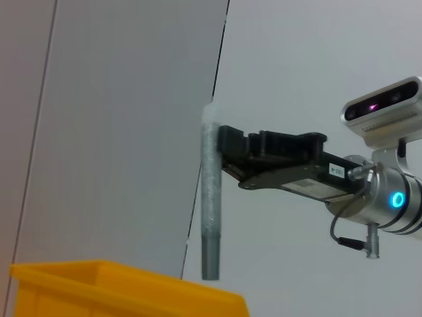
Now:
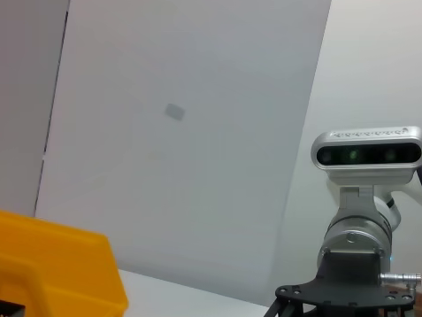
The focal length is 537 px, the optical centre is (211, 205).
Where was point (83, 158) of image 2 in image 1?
[225, 232]
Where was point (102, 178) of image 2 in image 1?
[241, 250]
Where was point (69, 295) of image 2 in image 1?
out of view
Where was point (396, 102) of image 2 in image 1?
out of view
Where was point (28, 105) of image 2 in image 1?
[178, 186]
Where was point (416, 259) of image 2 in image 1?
out of view
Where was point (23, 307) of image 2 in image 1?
out of view
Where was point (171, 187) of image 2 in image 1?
[307, 258]
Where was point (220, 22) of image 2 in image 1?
hidden
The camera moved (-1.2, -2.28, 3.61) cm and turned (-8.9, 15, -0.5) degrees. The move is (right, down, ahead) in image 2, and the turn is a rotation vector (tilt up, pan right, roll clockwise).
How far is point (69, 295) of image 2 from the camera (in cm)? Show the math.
Same point in image 1: out of view, so can't triangulate
Depth ≈ 51.0 cm
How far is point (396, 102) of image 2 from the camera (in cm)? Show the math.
Same point in image 1: out of view, so can't triangulate
Depth ≈ 205.4 cm
